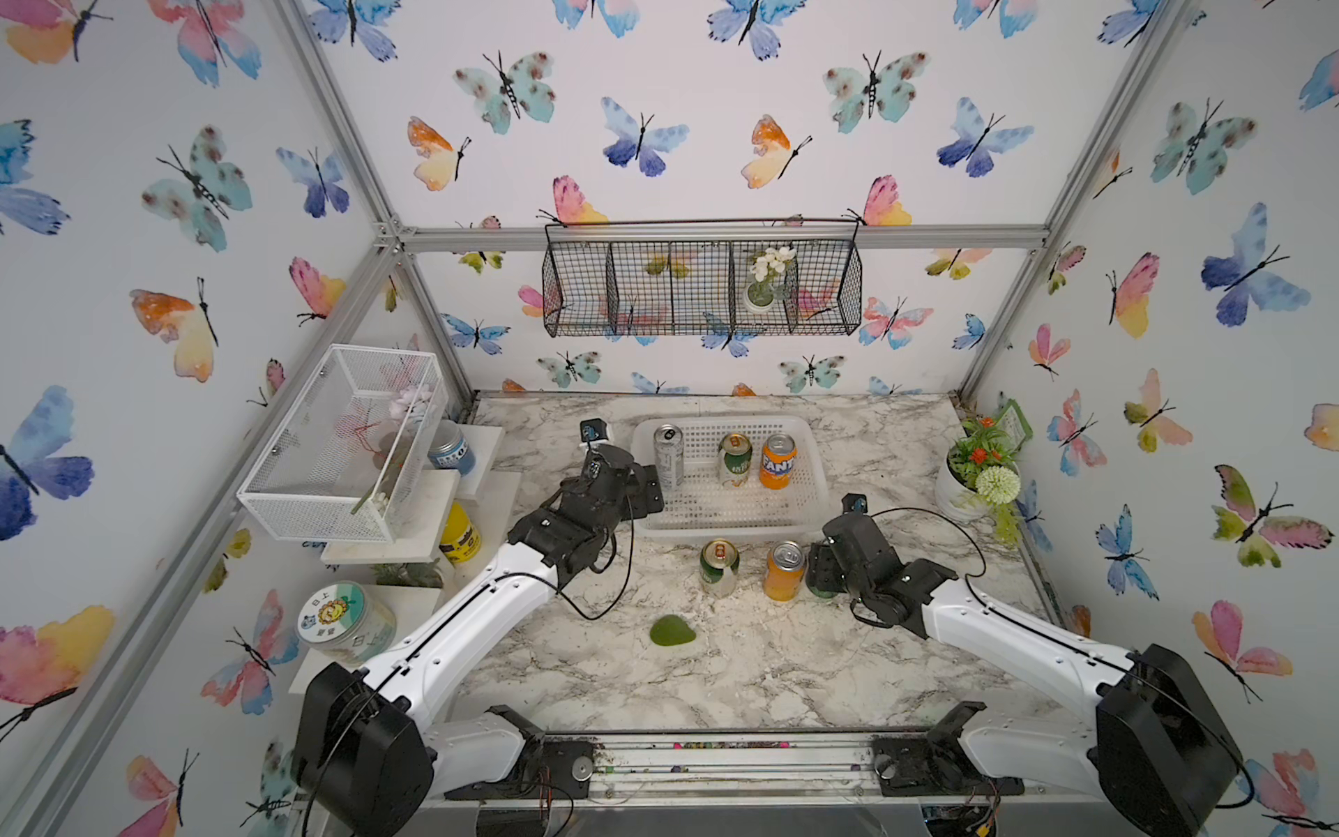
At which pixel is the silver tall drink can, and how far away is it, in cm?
(669, 439), 95.9 cm
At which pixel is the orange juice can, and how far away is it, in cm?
(786, 566), 84.4 cm
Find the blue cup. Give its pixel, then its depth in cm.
(448, 447), 83.4 cm
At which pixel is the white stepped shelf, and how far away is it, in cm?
(450, 518), 77.4 cm
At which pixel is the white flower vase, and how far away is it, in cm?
(770, 261), 90.0 cm
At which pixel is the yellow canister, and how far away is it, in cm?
(461, 538), 88.9 cm
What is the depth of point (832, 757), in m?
0.765
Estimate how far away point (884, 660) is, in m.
0.856
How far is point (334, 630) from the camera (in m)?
0.639
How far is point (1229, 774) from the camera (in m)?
0.427
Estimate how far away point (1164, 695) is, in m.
0.454
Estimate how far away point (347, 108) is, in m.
0.808
